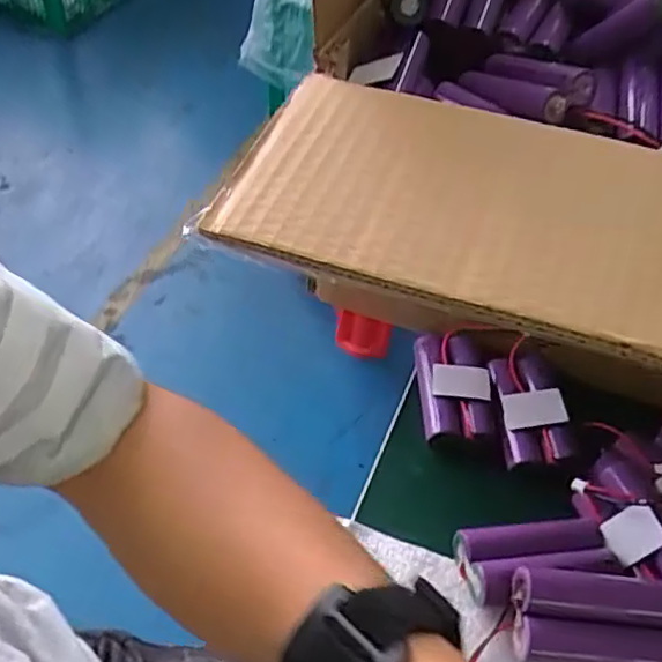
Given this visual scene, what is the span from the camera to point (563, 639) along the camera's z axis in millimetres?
286

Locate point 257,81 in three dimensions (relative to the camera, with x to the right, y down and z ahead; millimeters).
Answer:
(-159, -539, 1547)

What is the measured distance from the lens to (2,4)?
79.20 inches

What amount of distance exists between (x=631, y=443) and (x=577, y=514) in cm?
5.0

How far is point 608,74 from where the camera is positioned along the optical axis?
1.275ft

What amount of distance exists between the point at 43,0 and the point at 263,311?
1.249 meters

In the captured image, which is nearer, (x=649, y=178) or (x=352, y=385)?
(x=649, y=178)

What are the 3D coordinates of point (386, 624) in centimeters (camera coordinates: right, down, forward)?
(1.8, 9.2, 22.7)

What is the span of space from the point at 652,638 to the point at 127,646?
1.139 ft

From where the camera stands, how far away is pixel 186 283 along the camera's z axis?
1.424 metres

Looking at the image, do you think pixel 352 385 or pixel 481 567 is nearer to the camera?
pixel 481 567

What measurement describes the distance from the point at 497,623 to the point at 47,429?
7.76 inches

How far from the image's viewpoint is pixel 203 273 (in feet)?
4.554

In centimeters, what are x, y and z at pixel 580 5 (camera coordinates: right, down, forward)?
(13.7, -17.8, 38.7)

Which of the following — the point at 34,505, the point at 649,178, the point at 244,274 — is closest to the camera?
the point at 649,178

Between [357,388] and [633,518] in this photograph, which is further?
[357,388]

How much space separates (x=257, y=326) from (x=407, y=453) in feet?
3.484

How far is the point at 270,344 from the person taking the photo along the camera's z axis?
142.6cm

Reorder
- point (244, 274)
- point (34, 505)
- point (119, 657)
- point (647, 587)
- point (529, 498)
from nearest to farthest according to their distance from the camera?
point (647, 587) → point (529, 498) → point (119, 657) → point (34, 505) → point (244, 274)

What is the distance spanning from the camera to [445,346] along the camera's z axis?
407 mm

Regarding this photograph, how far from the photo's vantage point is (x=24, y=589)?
46.3cm

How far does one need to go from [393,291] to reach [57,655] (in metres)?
0.338

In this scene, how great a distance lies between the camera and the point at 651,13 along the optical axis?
343mm
